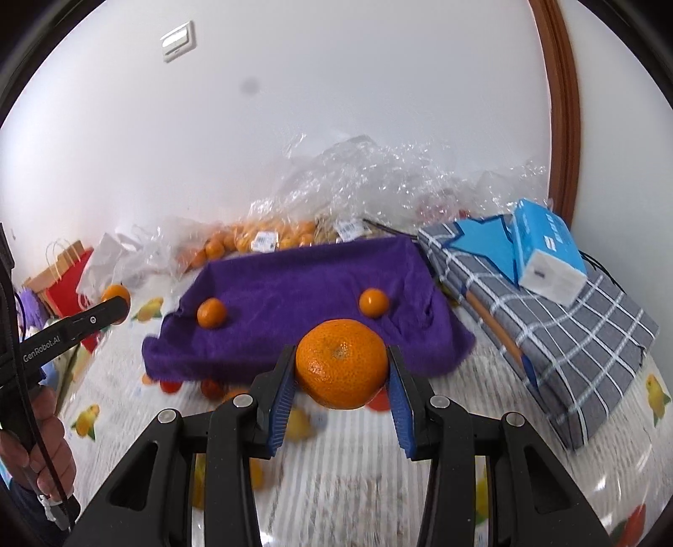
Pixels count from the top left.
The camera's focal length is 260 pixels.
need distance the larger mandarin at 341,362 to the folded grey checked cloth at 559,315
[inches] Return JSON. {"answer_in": 11.0}
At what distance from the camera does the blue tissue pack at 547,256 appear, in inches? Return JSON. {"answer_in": 8.5}
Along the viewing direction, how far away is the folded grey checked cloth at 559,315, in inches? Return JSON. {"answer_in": 8.7}
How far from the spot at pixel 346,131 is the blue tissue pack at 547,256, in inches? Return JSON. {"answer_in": 15.6}
